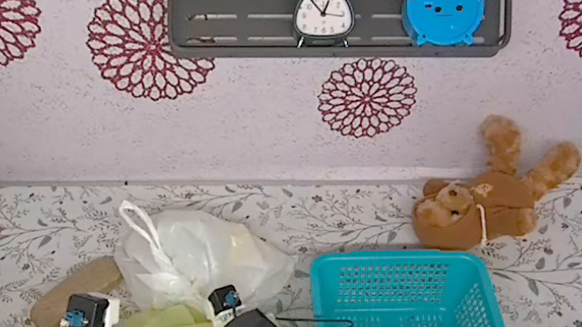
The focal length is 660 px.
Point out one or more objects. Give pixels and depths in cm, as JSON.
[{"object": "brown teddy bear", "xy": [450, 217], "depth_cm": 107.5}, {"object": "dark green alarm clock", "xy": [323, 7], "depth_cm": 91.5}]
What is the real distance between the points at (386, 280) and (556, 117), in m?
0.421
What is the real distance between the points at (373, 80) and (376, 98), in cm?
3.8
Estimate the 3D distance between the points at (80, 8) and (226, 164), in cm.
38.7
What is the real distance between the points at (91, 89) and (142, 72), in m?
0.096
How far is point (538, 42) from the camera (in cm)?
106.9
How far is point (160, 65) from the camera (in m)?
1.090
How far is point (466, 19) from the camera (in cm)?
91.4
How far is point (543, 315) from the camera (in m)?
1.057
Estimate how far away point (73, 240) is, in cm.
116.3
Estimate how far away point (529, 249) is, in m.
1.147
